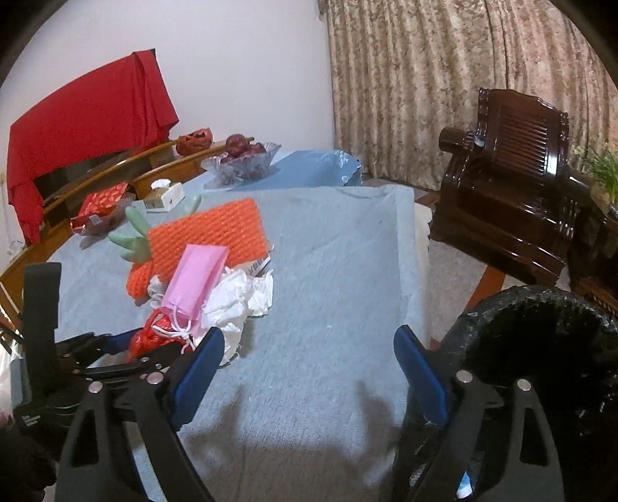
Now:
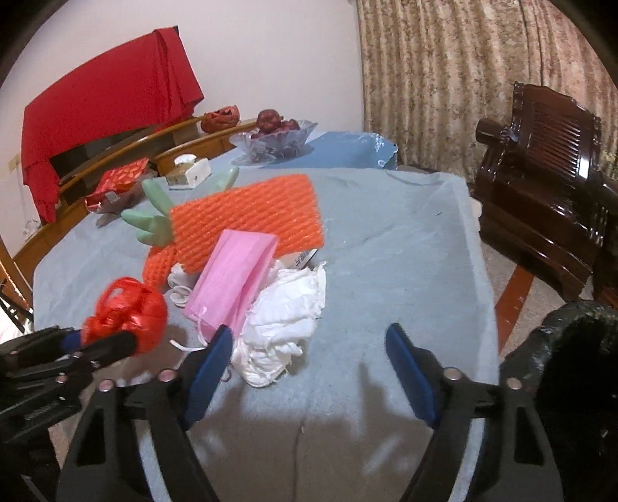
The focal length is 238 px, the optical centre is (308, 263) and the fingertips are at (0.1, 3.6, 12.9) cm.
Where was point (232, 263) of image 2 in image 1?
[194, 271]
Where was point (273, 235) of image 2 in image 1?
[225, 247]
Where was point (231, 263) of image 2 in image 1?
[193, 272]
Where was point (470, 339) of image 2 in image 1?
[393, 327]
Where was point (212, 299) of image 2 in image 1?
[178, 301]
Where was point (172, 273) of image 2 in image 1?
[151, 284]
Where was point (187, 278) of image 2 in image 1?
[162, 287]
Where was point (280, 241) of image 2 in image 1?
[231, 253]
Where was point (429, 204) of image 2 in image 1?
[373, 215]
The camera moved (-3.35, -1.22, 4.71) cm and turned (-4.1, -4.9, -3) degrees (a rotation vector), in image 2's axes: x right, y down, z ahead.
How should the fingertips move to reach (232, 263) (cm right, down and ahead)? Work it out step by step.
Same point in image 1: (194, 271)
Lens distortion: too large to triangulate
Depth by eye: about 15.4 cm
Right of the camera: about -5.1 cm
Down from the camera: about 0.0 cm
From the fingertips = (right, down, depth) - fingertips = (-5.1, 0.0, 15.4) - (0.1, 3.6, 12.9) = (-5.2, -3.6, 2.5) cm
If I closed now, would that point be between the fingertips? no
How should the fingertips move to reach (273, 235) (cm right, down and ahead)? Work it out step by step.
Same point in image 1: (225, 247)
Lens distortion: too large to triangulate
Depth by eye: about 17.3 cm
Right of the camera = (x - centre x) * depth / focal length = (273 - 308) * 17.3 / 238 = -2.5 cm
Down from the camera = (y - centre y) * depth / focal length = (235 - 263) * 17.3 / 238 = -2.0 cm
From the fingertips = (right, down, depth) - fingertips = (-2.5, -2.0, 17.3) - (0.1, 3.6, 12.9) = (-2.6, -5.6, 4.4) cm
If I closed now, would that point be between the fingertips? no
